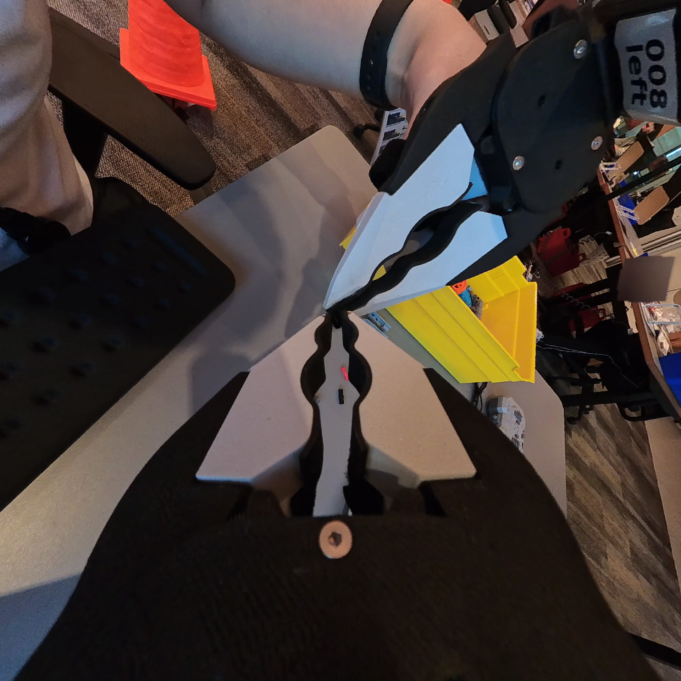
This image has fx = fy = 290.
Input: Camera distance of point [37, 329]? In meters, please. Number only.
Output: 0.174
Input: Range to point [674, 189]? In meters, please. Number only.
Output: 2.283
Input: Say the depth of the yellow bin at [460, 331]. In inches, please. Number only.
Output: 13.9
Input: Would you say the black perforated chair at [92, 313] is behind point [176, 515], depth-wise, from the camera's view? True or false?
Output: True.
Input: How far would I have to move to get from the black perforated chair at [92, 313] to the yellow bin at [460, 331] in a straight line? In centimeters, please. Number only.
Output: 35.4
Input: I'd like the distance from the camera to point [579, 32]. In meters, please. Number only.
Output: 0.114
